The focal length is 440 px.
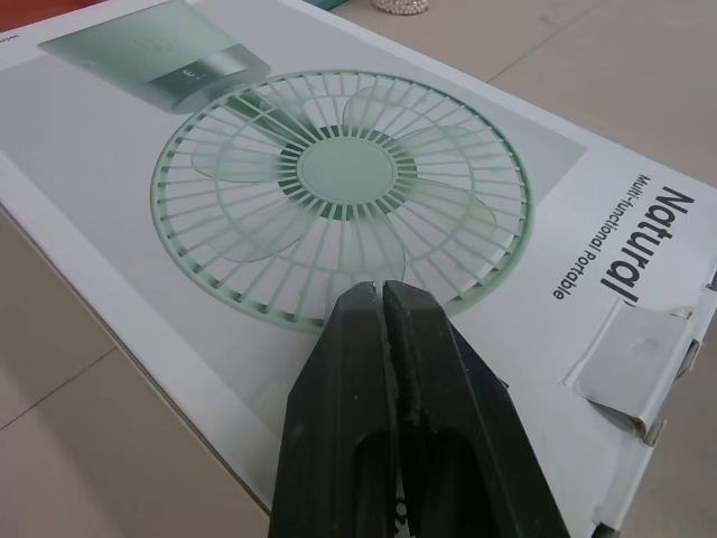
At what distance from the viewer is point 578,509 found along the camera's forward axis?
3.12 inches

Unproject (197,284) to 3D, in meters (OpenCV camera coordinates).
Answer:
(-0.038, 0.003, 0.102)

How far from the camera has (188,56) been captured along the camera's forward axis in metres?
0.164

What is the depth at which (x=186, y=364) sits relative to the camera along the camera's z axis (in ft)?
0.299

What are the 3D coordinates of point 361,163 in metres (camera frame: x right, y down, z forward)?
(0.000, -0.032, 0.131)

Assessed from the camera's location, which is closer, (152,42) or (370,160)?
(370,160)

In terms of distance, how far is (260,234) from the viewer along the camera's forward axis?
11.2cm

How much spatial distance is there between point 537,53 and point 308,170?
327mm

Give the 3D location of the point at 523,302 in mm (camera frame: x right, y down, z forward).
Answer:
(39, 8, 106)

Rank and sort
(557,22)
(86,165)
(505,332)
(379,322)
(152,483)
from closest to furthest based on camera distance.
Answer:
1. (379,322)
2. (505,332)
3. (86,165)
4. (152,483)
5. (557,22)

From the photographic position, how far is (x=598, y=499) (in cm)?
8.0

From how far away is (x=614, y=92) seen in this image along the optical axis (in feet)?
1.083

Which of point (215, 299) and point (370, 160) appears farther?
point (370, 160)

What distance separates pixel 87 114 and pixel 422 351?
0.132m

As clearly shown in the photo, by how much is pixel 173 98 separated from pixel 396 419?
0.133 m

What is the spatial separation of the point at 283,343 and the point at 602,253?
0.279 feet

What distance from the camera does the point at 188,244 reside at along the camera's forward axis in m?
0.109

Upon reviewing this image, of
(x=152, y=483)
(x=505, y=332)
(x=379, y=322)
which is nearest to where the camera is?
(x=379, y=322)

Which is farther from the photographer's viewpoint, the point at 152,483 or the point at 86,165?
the point at 152,483

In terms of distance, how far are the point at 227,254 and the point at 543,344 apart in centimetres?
7.7

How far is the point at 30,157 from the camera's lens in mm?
126

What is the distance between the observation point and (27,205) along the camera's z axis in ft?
0.379

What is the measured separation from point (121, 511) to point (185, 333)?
0.096 m
